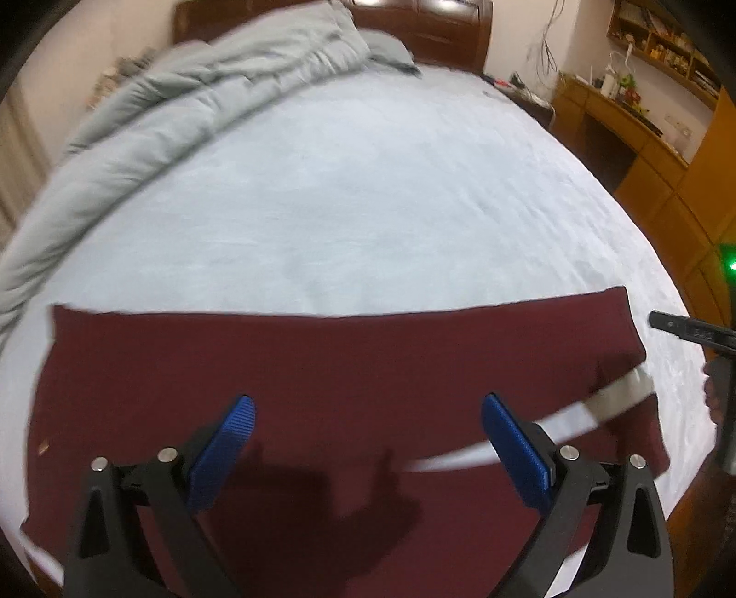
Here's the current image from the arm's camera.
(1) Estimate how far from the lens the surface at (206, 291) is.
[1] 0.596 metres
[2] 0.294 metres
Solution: 2
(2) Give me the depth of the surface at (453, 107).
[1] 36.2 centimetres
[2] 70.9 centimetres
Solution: 2
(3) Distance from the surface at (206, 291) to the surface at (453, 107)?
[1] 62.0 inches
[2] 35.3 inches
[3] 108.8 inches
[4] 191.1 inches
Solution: 2
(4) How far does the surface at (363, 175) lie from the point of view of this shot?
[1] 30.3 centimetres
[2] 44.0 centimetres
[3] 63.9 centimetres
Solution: 2
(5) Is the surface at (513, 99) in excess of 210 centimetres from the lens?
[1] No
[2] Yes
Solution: 1
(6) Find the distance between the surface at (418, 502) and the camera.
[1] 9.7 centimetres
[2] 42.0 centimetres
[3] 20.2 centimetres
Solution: 3
